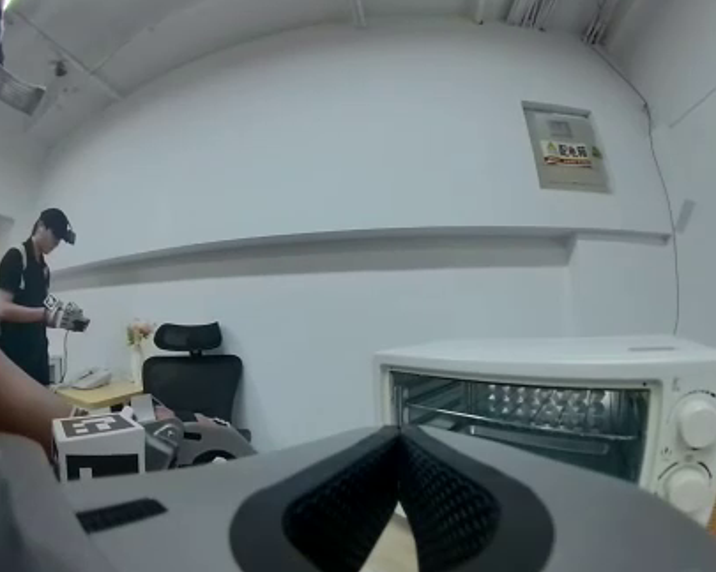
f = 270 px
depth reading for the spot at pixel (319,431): 1.27 metres
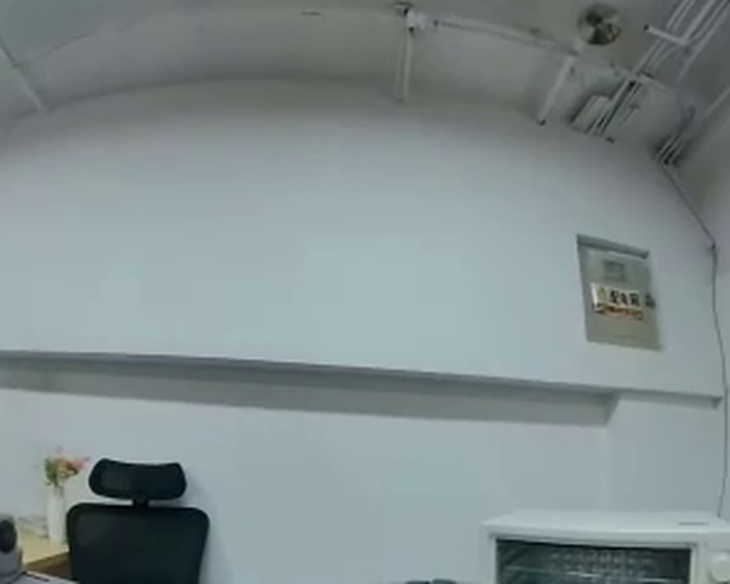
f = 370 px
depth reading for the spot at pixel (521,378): 1.38 metres
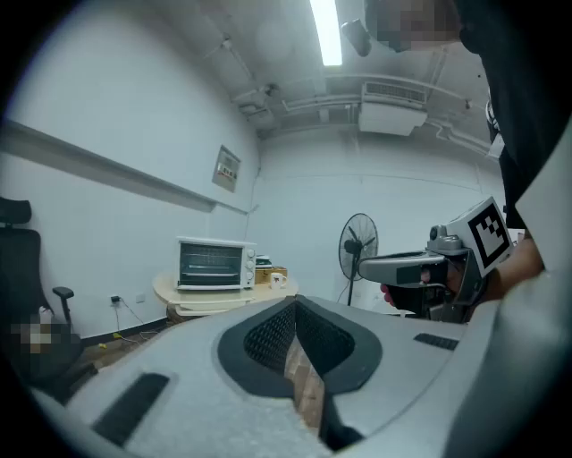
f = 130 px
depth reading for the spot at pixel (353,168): 1.92 metres
